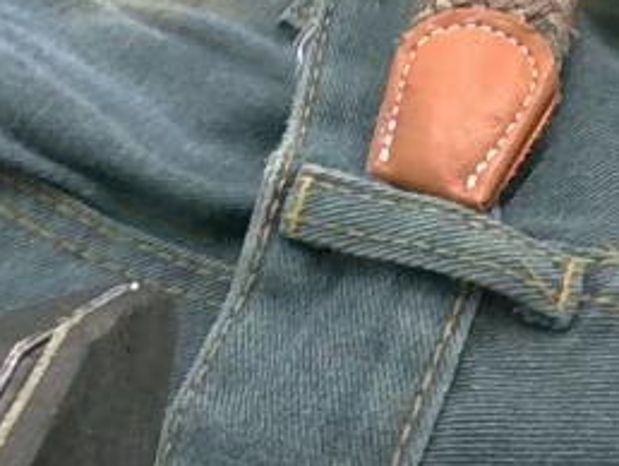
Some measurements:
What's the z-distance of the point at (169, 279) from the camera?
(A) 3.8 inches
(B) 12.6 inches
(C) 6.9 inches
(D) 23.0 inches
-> (C) 6.9 inches
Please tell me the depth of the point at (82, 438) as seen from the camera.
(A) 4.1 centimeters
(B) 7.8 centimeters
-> (B) 7.8 centimeters
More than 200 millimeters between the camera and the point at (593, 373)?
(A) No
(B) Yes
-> (A) No
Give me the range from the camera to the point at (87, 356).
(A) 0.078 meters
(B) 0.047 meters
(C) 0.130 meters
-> (A) 0.078 meters
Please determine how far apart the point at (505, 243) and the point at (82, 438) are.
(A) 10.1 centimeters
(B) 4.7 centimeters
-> (A) 10.1 centimeters
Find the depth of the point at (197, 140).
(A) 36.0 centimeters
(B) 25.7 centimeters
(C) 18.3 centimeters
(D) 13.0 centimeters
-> (C) 18.3 centimeters
